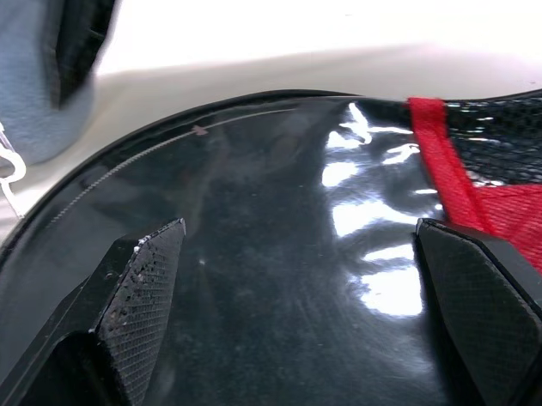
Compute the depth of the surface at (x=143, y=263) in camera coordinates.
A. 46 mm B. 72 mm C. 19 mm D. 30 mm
B. 72 mm
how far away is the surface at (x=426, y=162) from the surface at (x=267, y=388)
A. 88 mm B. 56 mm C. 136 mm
A. 88 mm
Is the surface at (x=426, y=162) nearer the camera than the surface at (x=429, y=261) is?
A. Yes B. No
B. No
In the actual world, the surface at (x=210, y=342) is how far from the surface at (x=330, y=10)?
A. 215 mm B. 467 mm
A. 215 mm
